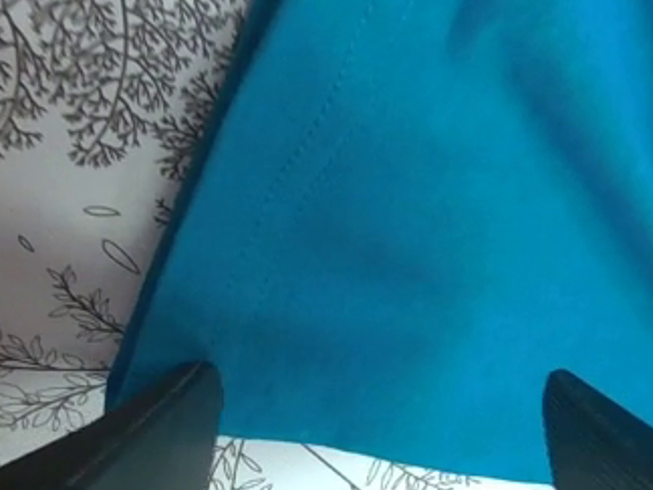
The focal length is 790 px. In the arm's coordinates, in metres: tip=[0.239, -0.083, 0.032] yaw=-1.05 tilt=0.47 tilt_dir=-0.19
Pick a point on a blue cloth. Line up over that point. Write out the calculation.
Blue cloth: pixel (645, 95)
Where the gripper would land: (345, 330)
Error right in the image ≈ 0.062 m
Error up in the image ≈ 0.045 m
Image right, in the arm's axes = (cos(yaw), sin(yaw)) = (cos(-1.05), sin(-1.05)) = (0.498, -0.867)
Image up, in the arm's axes = (-sin(yaw), cos(yaw)) = (0.867, 0.498)
Move = error right × image right + error up × image up = 0.062 × (0.498, -0.867) + 0.045 × (0.867, 0.498) = (0.070, -0.031) m
New position = tip + move = (0.239, -0.083) + (0.070, -0.031) = (0.309, -0.114) m
Length of the move = √(0.070² + (-0.031)²) = 0.077 m
Lined up to begin with (within 0.02 m)? 0.077 ≥ 0.02, so no
